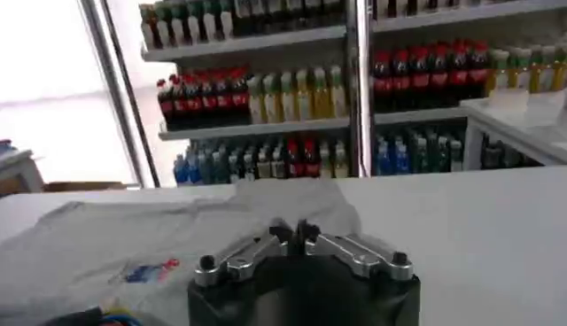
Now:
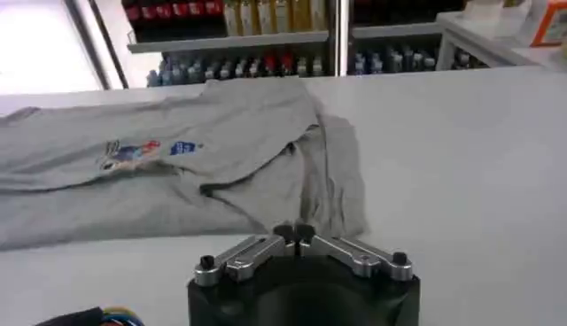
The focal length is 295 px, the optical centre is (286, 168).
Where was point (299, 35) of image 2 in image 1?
[320, 122]
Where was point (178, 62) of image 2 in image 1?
[204, 147]
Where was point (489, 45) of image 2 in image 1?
[525, 136]
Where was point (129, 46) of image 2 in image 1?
[160, 134]
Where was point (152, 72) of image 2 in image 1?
[179, 156]
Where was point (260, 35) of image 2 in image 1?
[284, 123]
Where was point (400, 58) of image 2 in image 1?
[423, 141]
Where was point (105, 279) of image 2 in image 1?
out of view
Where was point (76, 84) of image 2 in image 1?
[110, 165]
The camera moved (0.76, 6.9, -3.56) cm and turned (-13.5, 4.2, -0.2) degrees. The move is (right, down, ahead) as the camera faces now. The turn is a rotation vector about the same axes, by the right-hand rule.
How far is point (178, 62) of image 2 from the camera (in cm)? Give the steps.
Same point in image 1: (204, 147)
Lens distortion: small
Corrected for the turn = (204, 147) rotated by (13.5, -4.2, 0.2) degrees = (176, 73)
Shift in y = 73 - 62 = 11 px
Pixels from centre = 73 - 168 = -95 px
Depth = (focal length × move down - pixels from centre × move ahead) / shift = (295 × 6.9 - (-95) × (-3.56)) / 11 = (2035.5 - 338.2) / 11 = 1697.3 / 11 = 154.3 cm
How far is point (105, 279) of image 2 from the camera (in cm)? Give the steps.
Same point in image 1: out of view, so can't triangulate
Depth ≈ 23.9 cm
